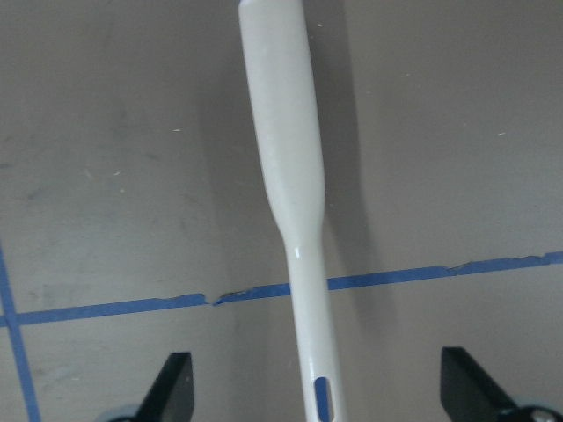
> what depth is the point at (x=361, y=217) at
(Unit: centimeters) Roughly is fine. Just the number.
32
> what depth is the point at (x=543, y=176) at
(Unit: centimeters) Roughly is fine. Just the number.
31
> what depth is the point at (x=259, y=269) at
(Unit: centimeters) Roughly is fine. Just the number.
32
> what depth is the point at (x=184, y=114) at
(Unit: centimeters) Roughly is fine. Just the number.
30
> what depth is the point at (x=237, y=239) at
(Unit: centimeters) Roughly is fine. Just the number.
32
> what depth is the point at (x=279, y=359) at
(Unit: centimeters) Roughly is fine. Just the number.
33
